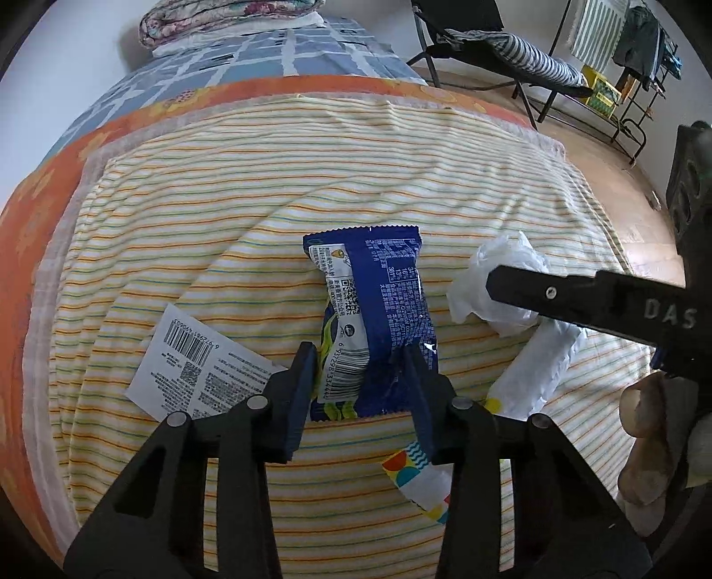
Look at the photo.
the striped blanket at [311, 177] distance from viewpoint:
18.2 centimeters.
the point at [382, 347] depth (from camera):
10.9 centimeters.
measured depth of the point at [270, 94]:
28.0 centimeters.
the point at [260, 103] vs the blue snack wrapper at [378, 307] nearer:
The blue snack wrapper at [378, 307].
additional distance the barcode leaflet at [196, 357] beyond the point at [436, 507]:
3.1 centimeters.
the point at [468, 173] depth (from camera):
21.3 centimeters.
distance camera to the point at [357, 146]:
20.8 centimeters.
